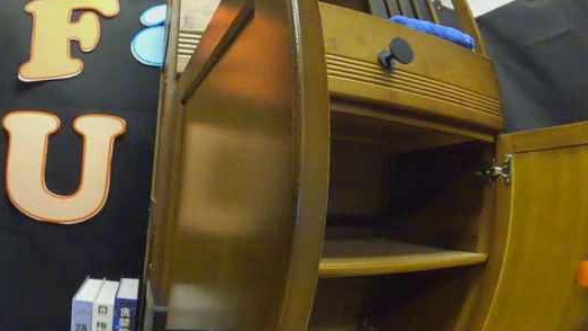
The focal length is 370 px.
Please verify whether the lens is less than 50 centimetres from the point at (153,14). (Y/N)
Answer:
N
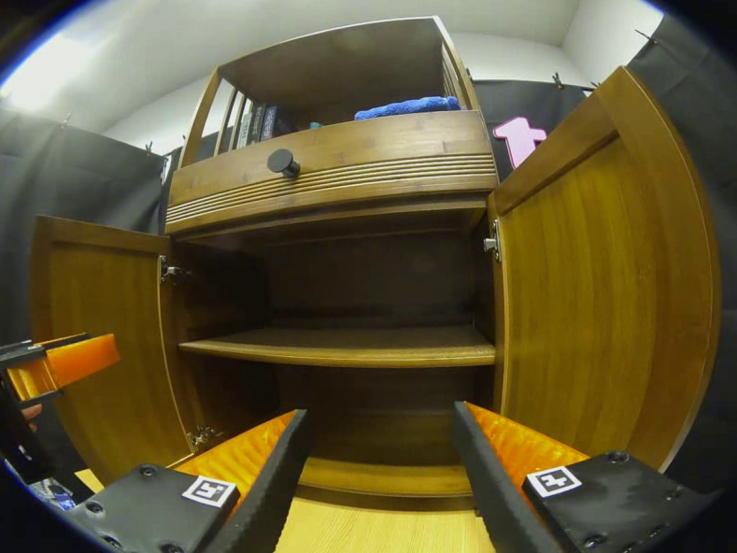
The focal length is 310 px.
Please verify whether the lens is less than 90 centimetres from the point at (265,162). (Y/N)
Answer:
Y
